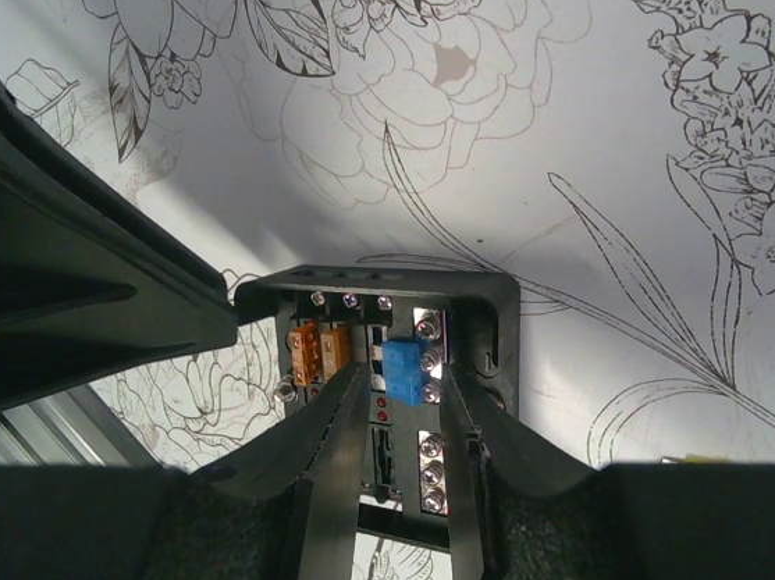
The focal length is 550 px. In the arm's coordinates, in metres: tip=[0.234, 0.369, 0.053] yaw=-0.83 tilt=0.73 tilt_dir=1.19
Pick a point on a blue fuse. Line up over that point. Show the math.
Blue fuse: at (402, 374)
Where the gripper would land: (411, 358)
Gap right in the picture ≈ -0.003 m
Gap up in the picture ≈ -0.005 m
Picture right, in the arm's axes = (cos(yaw), sin(yaw)) = (cos(-0.83), sin(-0.83)) = (0.675, -0.738)
Picture up, in the arm's axes = (-sin(yaw), cos(yaw)) = (0.738, 0.675)
Move = gap right × picture right + gap up × picture up = -0.003 × (0.675, -0.738) + (-0.005) × (0.738, 0.675) = (-0.006, -0.001) m
Goal = tip + move = (0.234, 0.369) + (-0.006, -0.001) = (0.228, 0.368) m
Length of the move = √((-0.006)² + (-0.001)²) = 0.006 m
Lined up to begin with (within 0.02 m)? 0.006 < 0.02, so yes
